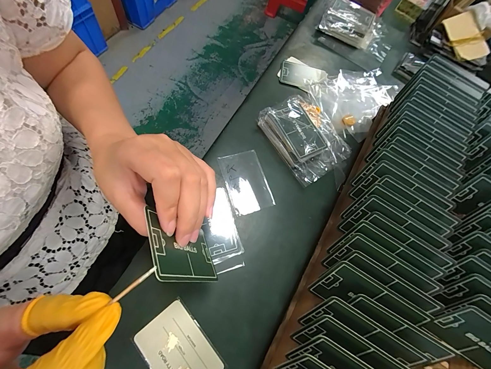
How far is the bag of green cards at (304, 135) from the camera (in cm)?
32.4
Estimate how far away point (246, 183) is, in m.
0.31
